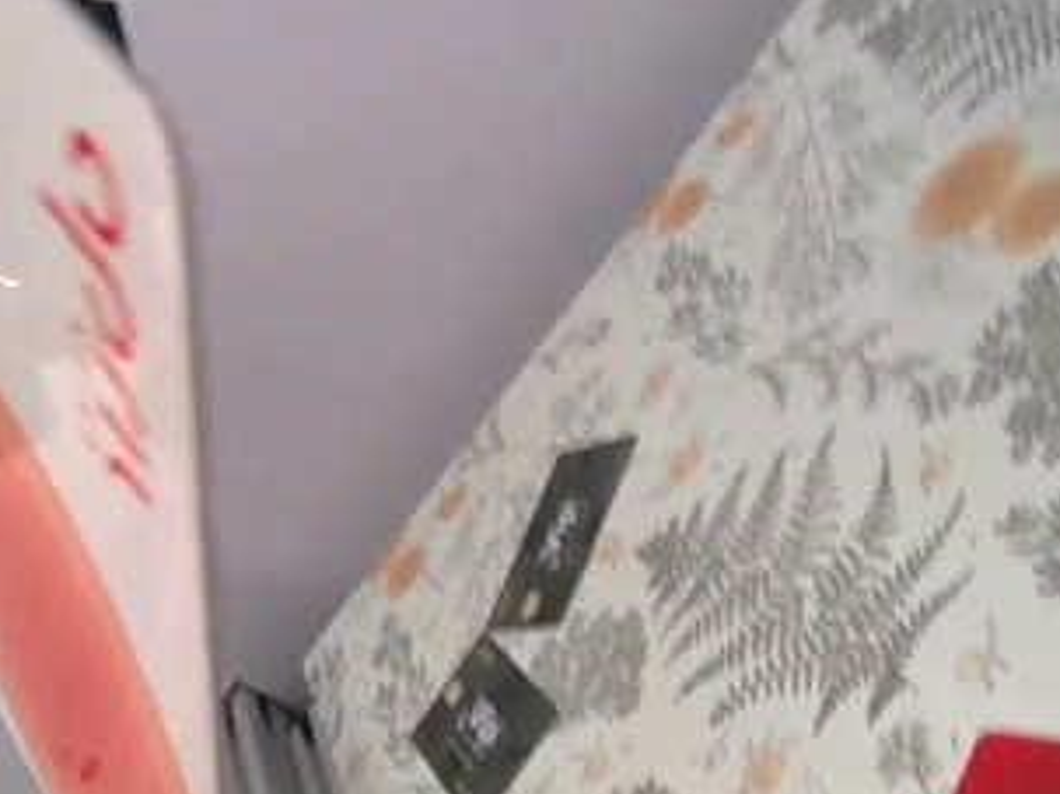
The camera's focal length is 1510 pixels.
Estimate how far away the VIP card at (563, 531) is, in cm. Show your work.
Physical span ≈ 8.4 cm
Edges: (523, 629), (599, 444)
Span in pixels = √((599 − 523)² + (629 − 444)²) = 200 px
Distance = focal length × physical span / span in pixels = 1510 × 8.4 / 200 = 63.4 cm
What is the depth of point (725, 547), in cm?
50.3
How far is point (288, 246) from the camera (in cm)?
69.6
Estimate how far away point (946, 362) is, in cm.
45.5
